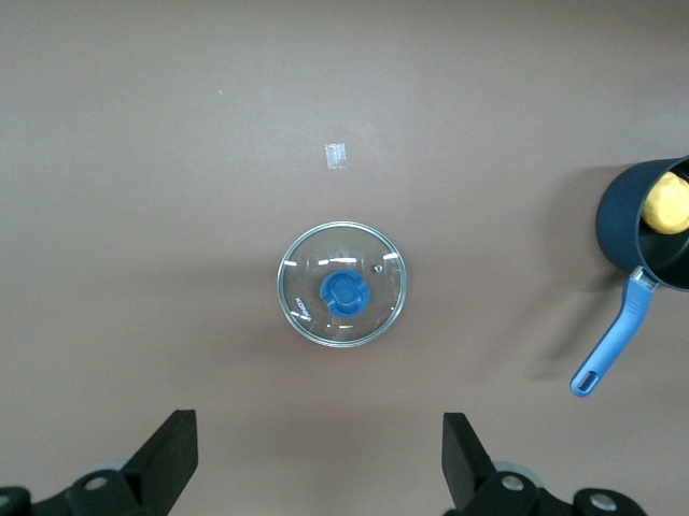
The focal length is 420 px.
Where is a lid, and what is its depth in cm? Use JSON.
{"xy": [342, 285], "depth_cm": 50.9}
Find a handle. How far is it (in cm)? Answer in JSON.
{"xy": [614, 352], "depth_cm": 50.6}
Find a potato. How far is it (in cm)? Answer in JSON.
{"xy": [669, 204], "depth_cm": 52.5}
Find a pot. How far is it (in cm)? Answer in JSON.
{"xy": [630, 232], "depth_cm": 50.2}
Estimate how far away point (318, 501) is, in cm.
61.8
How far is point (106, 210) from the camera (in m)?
0.52
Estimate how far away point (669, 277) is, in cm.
54.2
